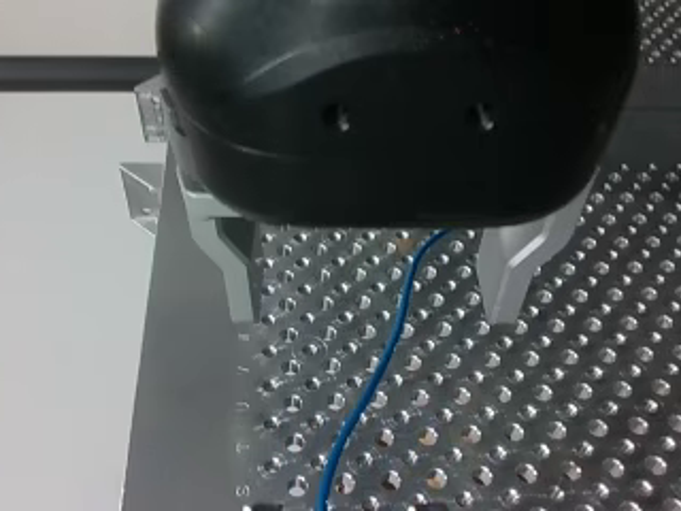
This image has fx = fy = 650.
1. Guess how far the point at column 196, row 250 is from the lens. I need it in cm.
Roughly 36.2cm
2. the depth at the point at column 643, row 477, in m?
Roughly 0.285m
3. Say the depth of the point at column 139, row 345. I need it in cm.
Roughly 32.7cm
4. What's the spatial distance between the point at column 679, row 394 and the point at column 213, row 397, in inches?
Roughly 8.8in
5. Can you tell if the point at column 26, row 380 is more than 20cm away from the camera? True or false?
True
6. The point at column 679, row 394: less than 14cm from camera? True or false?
False
